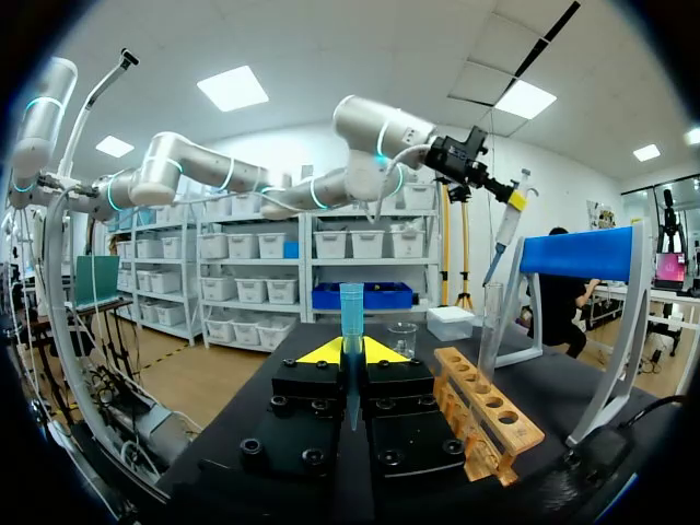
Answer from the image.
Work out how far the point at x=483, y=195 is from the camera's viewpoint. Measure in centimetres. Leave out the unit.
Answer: 239.3
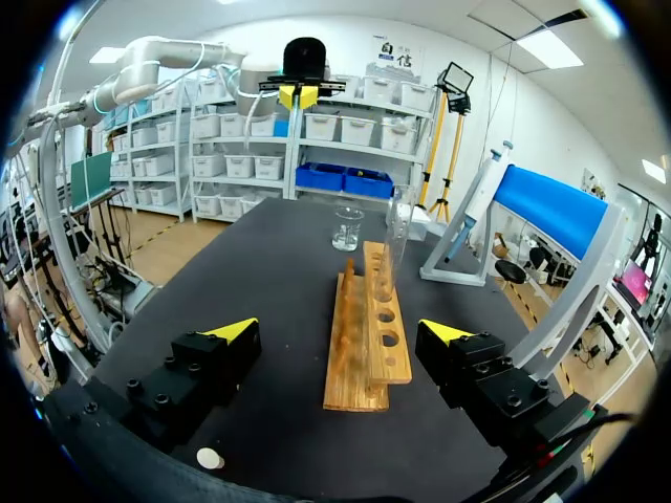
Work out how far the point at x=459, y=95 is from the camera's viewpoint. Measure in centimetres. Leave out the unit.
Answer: 143.2
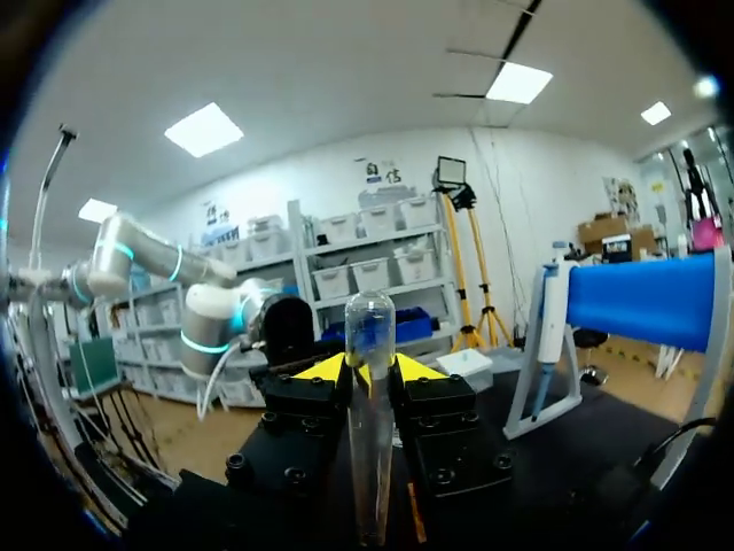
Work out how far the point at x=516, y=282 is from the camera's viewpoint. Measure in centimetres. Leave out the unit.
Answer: 231.2
